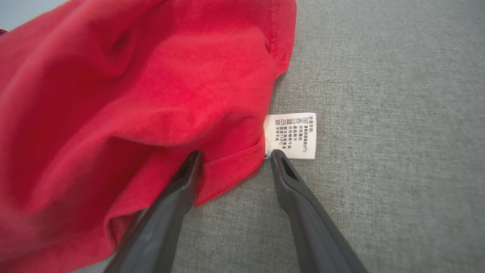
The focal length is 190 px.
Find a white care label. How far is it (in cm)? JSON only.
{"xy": [290, 128], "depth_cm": 9.7}
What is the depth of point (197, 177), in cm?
8.9
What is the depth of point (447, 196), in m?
0.073
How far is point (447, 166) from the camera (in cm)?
7.8
